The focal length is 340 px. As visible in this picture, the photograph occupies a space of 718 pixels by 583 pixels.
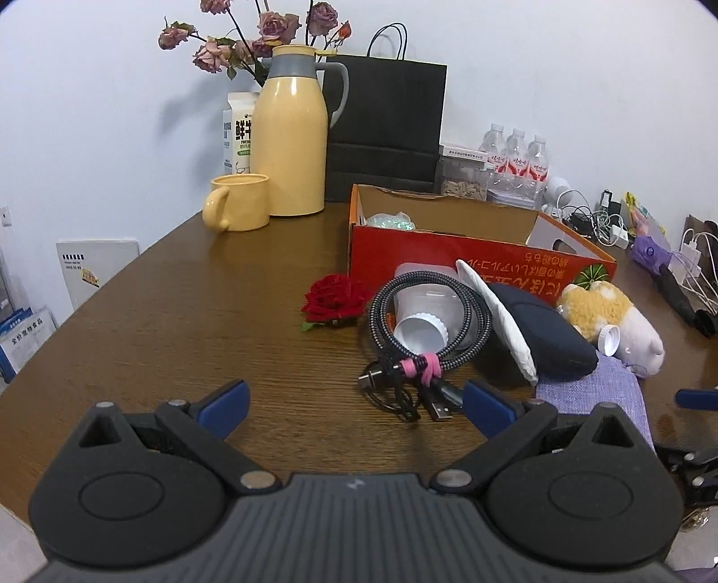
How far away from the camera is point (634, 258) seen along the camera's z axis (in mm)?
599

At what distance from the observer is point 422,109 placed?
59.8 cm

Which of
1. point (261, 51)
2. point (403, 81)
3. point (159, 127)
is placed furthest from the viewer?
point (159, 127)

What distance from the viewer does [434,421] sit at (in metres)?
0.201

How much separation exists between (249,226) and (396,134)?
36.4 centimetres

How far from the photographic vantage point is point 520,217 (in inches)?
20.31

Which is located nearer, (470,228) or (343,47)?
(470,228)

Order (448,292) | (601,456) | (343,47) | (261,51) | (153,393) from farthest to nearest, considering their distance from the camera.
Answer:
(343,47)
(261,51)
(448,292)
(153,393)
(601,456)

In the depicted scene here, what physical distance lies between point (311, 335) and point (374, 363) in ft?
0.214

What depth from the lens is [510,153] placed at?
71.3 centimetres

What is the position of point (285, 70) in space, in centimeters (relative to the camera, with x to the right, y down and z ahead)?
(-11.9, -38.4, 45.7)

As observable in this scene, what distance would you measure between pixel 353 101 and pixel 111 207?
2.553ft

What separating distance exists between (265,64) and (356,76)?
19.5 cm

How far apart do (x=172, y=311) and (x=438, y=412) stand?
251 mm

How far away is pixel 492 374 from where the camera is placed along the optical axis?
244 mm

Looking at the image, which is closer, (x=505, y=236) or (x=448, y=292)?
(x=448, y=292)

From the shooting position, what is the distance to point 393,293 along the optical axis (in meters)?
0.252

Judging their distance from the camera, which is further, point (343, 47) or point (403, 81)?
point (343, 47)

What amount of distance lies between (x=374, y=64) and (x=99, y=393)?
702mm

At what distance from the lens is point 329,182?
67.6 centimetres

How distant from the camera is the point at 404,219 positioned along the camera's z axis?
15.37 inches

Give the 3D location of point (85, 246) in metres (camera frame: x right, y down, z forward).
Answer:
(-0.908, -0.179, 0.841)

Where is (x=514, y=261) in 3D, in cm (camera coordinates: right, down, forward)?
(16.2, -4.0, 31.7)
